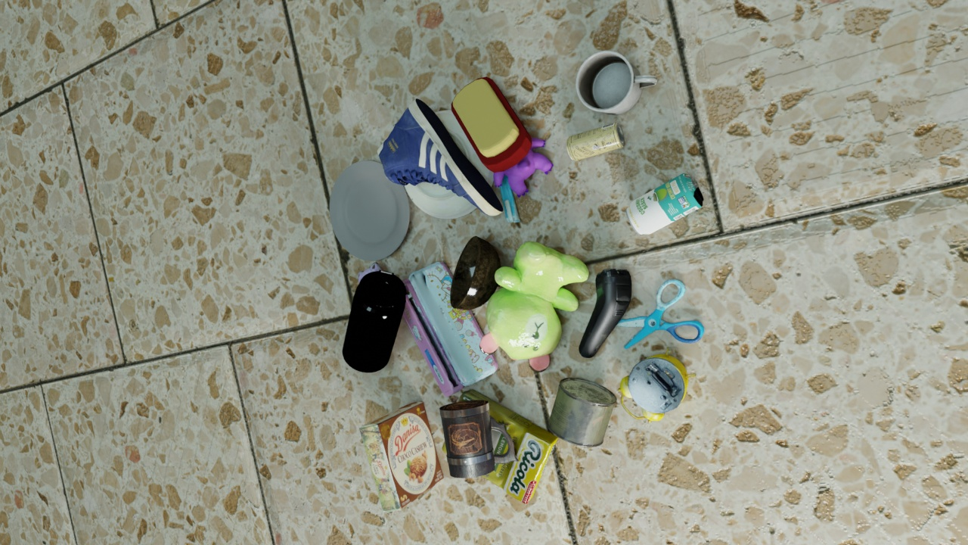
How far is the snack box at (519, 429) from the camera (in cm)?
116.2
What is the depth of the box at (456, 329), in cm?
119.5
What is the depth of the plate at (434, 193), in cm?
116.1
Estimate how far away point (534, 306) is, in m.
1.024
